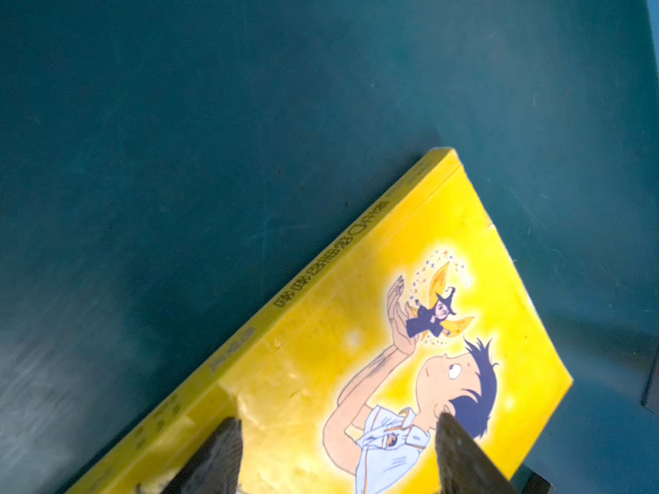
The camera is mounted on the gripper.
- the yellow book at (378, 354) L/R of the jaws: Right.
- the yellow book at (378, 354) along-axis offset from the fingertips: 23 millimetres.
